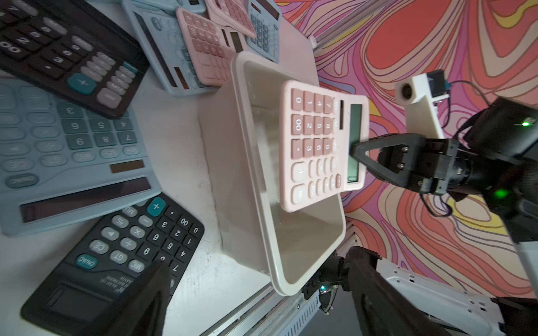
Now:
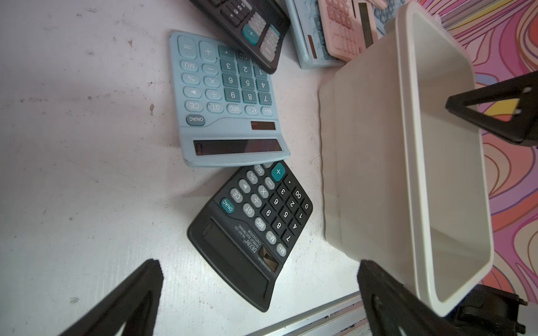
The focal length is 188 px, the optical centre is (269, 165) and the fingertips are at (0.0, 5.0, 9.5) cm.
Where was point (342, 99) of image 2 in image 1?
[214, 127]
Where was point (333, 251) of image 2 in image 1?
[233, 261]
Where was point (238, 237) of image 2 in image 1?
[106, 289]
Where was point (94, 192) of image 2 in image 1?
out of view
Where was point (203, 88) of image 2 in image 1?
[32, 141]
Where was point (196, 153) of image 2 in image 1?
[23, 220]
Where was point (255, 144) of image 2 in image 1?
[117, 188]
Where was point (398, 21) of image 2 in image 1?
[233, 69]
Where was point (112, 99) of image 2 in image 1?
out of view
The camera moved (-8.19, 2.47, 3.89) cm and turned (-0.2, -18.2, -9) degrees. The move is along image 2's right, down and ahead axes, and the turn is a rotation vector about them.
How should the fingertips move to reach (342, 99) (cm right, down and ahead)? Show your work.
Match in image 1: (214, 127)
Lens distortion: small
Corrected for the turn = (214, 127) rotated by (0.2, 18.2, 9) degrees = (281, 124)
Disparity in x = 281 - 342 = -61 px
Pixels from centre = 281 - 269 = 12 px
Depth = (focal length · move right - pixels from centre · move ahead) / disparity = (188 · (-8.19) - 12 · 3.89) / (-61) = (-1539.72 - 46.68) / (-61) = -1586.4 / (-61) = 26.0 cm
Right of the camera ≈ 10.1 cm
Down from the camera ≈ -8.6 cm
From the fingertips = (right, down, depth) - fingertips = (10.1, -8.6, 26.0) - (0.0, 5.0, 9.5) = (10.1, -13.6, 16.5) cm
Would the fingertips close on that exact spot? no
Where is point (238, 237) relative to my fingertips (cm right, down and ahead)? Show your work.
Match in image 1: (106, 289)
Lens distortion: small
Corrected for the turn = (106, 289) rotated by (0.2, 18.2, 9) degrees = (177, 247)
Disparity in x = 177 - 238 = -61 px
Pixels from centre = 177 - 269 = -92 px
Depth = (focal length · move right - pixels from centre · move ahead) / disparity = (188 · (-8.19) - (-92) · 3.89) / (-61) = (-1539.72 - (-357.88)) / (-61) = -1181.84 / (-61) = 19.4 cm
Right of the camera ≈ -3.2 cm
Down from the camera ≈ 6.9 cm
From the fingertips = (right, down, depth) - fingertips = (-3.2, 6.9, 19.4) - (0.0, 5.0, 9.5) = (-3.2, 1.9, 9.9) cm
Would the fingertips close on that exact spot? no
